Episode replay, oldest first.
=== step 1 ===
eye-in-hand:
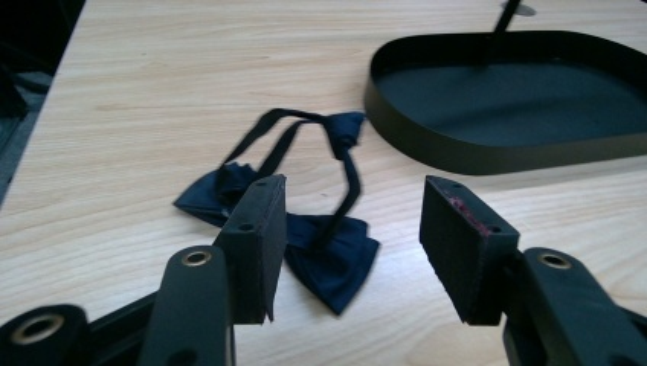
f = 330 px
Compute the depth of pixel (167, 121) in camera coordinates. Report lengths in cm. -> It's roughly 24.7 cm from the lens.
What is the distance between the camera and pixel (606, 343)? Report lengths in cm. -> 4.8 cm, roughly.
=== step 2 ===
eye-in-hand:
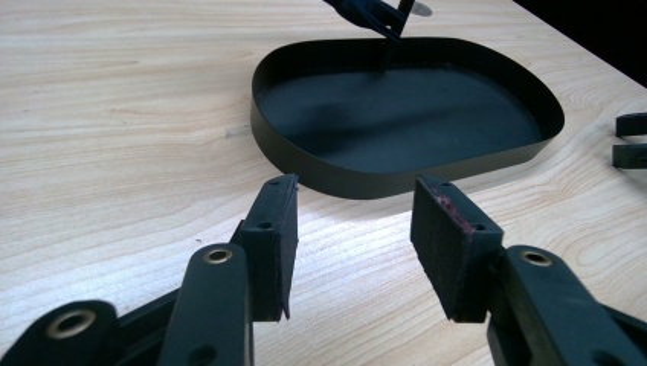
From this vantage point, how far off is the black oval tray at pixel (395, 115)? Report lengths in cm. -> Estimated at 29.4 cm.
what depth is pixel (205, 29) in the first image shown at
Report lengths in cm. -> Pixel (205, 29) in the first image shown sits about 34.6 cm away.
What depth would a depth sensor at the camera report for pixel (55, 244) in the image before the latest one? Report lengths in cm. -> The camera is 17.6 cm from pixel (55, 244) in the image before the latest one.
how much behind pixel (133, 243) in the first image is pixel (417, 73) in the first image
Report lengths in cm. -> Pixel (417, 73) in the first image sits 13.7 cm further back.
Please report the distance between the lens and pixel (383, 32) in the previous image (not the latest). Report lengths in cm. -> 37.8 cm from the camera.
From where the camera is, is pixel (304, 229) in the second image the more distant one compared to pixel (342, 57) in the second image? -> no
